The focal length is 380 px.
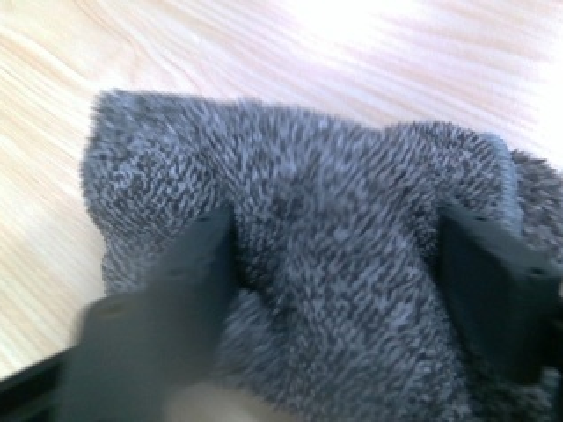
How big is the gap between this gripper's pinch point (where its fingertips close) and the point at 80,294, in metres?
0.087

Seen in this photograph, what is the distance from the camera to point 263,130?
3.51 inches

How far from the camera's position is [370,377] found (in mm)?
78

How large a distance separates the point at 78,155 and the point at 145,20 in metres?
0.085

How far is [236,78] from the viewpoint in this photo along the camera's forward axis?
17.4 cm

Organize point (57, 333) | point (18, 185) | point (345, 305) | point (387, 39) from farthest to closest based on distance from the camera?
point (387, 39) > point (18, 185) > point (57, 333) > point (345, 305)

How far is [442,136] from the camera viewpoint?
0.091 meters

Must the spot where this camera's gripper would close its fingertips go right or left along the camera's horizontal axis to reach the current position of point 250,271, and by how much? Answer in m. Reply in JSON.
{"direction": "left", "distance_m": 0.022}

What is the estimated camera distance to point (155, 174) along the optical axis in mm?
89

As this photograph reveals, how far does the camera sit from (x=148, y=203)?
89 mm

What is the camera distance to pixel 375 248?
7.8cm

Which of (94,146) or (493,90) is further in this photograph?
(493,90)

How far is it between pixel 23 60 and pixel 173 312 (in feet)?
0.596

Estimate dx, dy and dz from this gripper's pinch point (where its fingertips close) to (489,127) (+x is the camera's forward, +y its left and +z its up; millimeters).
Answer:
(43, -72, 41)

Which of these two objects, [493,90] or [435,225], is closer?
[435,225]

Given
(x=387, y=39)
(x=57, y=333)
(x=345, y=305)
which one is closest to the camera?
(x=345, y=305)

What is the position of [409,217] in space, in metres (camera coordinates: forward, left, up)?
(0.079, -0.027, -0.001)

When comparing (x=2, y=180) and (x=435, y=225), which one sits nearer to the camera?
(x=435, y=225)

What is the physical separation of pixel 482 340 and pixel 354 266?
0.094ft

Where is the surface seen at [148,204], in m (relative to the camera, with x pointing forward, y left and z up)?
(0.089, 0.030, 0.001)

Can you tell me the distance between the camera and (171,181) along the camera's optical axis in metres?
0.089

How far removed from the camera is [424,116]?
0.522ft

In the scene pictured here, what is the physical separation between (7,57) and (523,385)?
0.237 meters

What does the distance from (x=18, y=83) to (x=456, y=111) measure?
0.196m

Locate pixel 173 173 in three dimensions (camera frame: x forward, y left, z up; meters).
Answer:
(0.089, 0.025, 0.009)

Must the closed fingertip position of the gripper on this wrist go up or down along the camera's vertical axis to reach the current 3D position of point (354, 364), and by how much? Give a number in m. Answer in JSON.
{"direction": "down", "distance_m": 0.026}

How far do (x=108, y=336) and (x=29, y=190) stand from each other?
0.120m
